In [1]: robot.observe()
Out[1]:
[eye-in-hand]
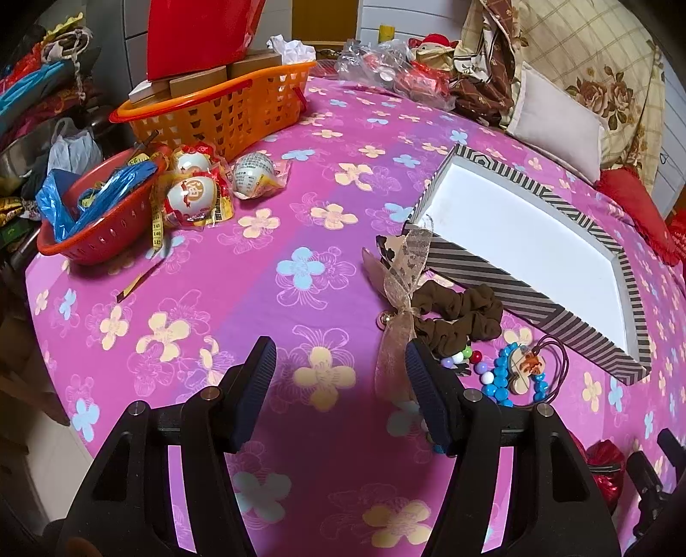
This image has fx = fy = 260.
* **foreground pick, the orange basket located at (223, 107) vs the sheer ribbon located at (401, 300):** the sheer ribbon
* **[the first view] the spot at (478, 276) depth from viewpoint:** 18.9cm
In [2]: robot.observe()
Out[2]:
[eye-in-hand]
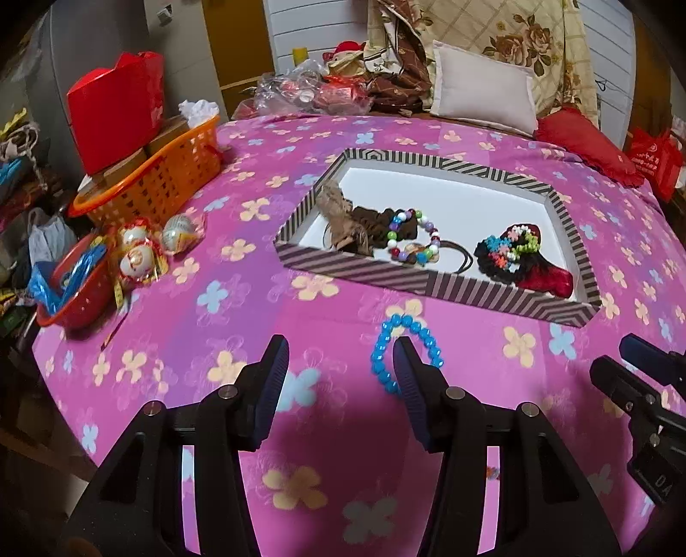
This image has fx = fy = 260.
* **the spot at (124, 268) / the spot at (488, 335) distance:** 40.9cm
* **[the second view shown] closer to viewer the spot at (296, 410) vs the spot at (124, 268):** the spot at (296, 410)
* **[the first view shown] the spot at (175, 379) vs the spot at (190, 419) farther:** the spot at (175, 379)
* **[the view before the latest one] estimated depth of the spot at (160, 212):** 20.5cm
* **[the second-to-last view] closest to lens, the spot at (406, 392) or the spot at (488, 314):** the spot at (406, 392)
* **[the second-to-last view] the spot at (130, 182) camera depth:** 16.0cm
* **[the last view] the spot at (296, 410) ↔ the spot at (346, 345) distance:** 6.6cm
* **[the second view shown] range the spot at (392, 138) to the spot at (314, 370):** 49.2cm
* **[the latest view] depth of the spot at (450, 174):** 34.3cm
